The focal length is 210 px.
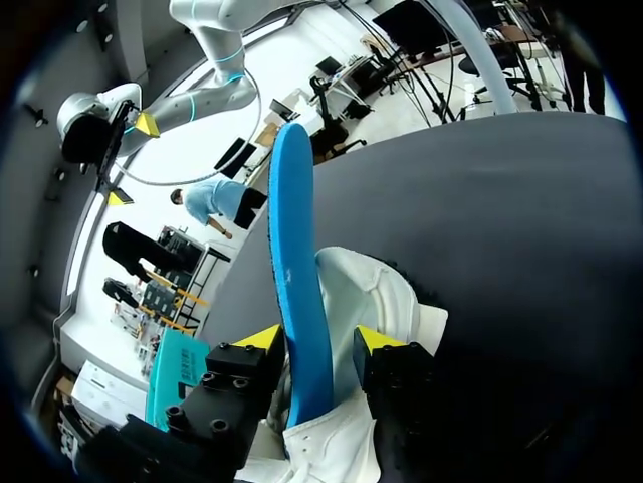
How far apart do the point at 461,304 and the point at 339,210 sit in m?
0.29

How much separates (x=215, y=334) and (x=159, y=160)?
292.7cm

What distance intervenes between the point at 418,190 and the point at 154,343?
3.38 m

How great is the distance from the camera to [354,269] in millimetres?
128

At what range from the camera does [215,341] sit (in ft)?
1.78

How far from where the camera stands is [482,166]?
0.19 metres

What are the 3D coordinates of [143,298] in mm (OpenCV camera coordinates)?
(-2231, 653, 1931)

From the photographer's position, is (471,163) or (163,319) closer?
(471,163)

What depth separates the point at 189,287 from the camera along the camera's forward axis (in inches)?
87.17

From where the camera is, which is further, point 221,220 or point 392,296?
point 221,220

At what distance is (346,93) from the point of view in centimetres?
314.2

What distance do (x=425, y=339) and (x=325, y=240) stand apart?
26.3cm

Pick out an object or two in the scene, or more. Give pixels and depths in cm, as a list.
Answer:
- shoe (374, 292): 12.2 cm
- blue-backed insole (296, 273): 10.7 cm

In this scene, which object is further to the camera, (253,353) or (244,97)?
(244,97)

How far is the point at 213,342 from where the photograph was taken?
55.1 cm

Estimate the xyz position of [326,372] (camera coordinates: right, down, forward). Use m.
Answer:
(0.003, 0.065, 0.096)

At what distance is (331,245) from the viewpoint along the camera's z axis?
0.36 metres

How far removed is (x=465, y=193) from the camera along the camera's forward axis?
20.3 centimetres
